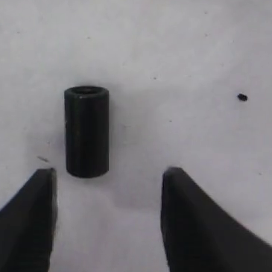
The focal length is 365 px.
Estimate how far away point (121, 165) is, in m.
0.167
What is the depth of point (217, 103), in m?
0.161
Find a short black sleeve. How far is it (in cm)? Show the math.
Pixel: (86, 131)
Edge pixels: (86, 86), (86, 178)
Size in the image = 178 - 86 = 92 px
Actual size ≈ 3.8 cm
Distance = focal length * actual size / size in the image = 365 * 3.8 / 92 = 15.1 cm
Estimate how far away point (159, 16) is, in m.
0.149
